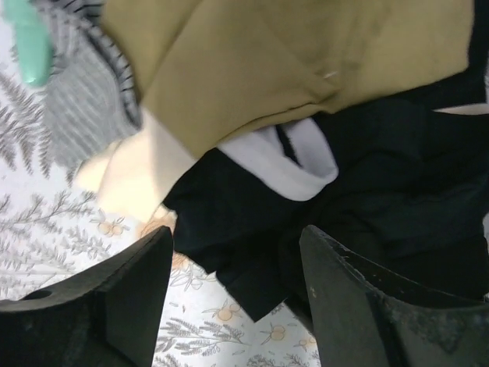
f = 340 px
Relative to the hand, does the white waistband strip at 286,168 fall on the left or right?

right

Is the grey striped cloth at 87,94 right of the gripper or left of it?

left

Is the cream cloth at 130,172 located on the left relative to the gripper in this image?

yep

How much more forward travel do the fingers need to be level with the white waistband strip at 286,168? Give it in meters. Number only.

0.039

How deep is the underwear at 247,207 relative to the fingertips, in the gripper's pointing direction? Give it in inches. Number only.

1.2

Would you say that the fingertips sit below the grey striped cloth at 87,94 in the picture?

yep

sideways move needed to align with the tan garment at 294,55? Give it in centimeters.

right 3.3

